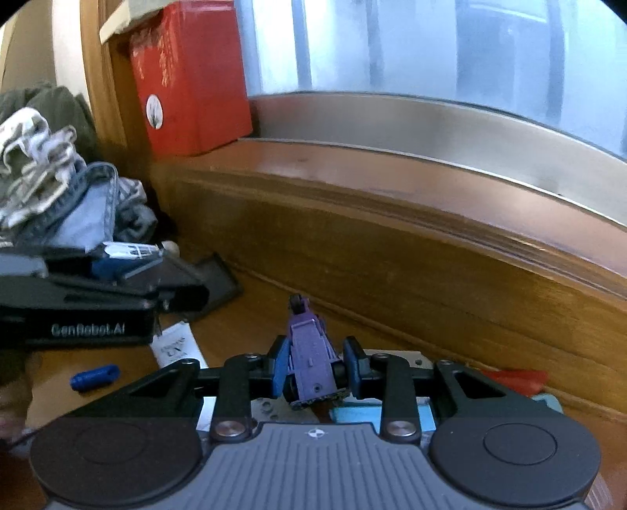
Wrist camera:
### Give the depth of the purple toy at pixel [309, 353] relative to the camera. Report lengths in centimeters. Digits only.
13.2

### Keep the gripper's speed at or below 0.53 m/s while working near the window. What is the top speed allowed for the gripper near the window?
0.53 m/s

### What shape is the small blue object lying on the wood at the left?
A short cylinder

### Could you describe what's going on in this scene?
A black and grey robot gripper is holding a small purple toy in front of a polished wooden surface with a raised ledge. A red box stands near a bright window, and a pile of clothes sits off to the left. A few small items are scattered on the wood around the gripper.

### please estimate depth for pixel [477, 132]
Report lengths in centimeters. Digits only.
21.3

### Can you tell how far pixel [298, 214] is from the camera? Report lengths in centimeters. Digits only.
19.3

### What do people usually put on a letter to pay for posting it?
A postage stamp

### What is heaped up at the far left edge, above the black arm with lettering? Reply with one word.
Clothes

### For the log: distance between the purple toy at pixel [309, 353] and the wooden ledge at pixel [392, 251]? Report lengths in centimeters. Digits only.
7.6

